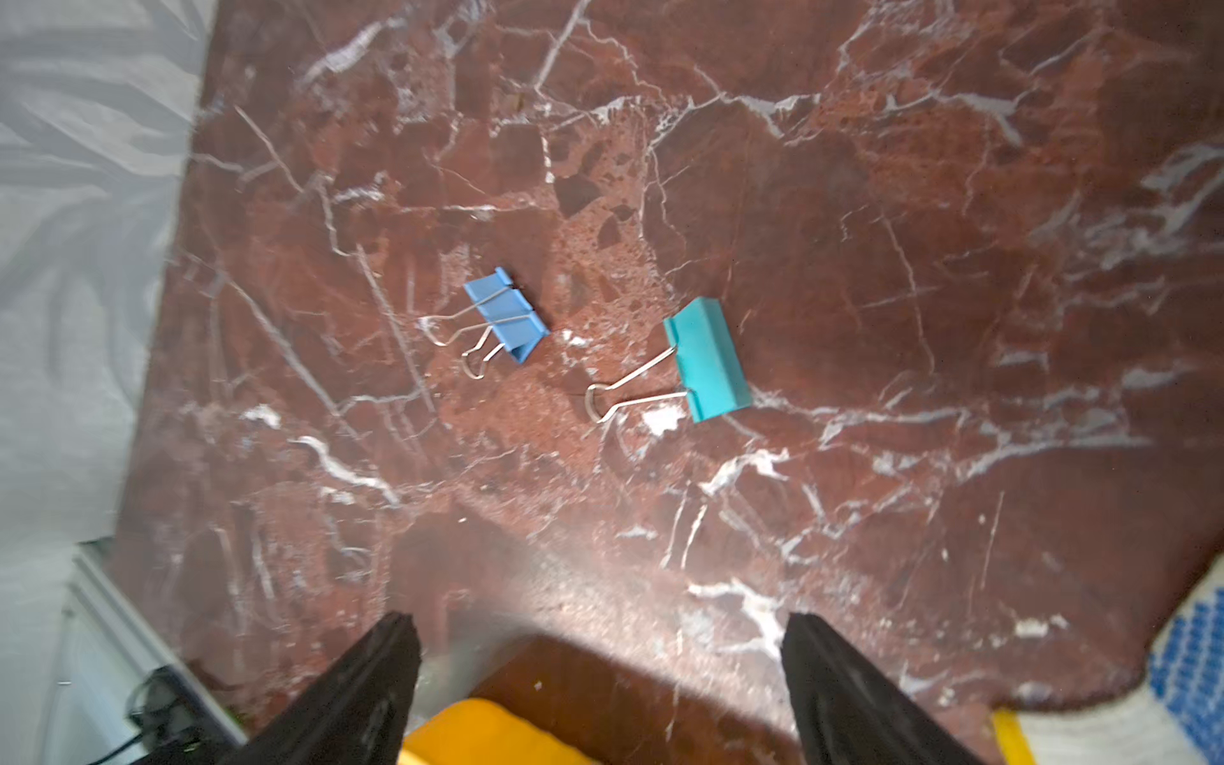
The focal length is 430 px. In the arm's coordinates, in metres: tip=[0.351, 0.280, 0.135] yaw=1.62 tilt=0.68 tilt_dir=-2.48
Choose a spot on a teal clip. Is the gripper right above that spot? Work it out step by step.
Teal clip: at (716, 391)
Going straight down, the gripper lands at: (709, 517)
Error right in the picture ~ 0.007 m
Error up in the picture ~ 0.056 m
Picture right, in the arm's axes = (cos(yaw), sin(yaw)) = (cos(1.62), sin(1.62)) = (-0.049, 0.999)
Picture up, in the arm's axes = (-sin(yaw), cos(yaw)) = (-0.999, -0.049)
Move = error right * picture right + error up * picture up = 0.007 * (-0.049, 0.999) + 0.056 * (-0.999, -0.049) = (-0.056, 0.004) m
Goal = tip + move = (0.351, 0.280) + (-0.056, 0.004) = (0.295, 0.284) m
Length of the move = sqrt((-0.056)**2 + 0.004**2) = 0.056 m
Lined up (within 0.02 m)? 0.056 >= 0.02, so no
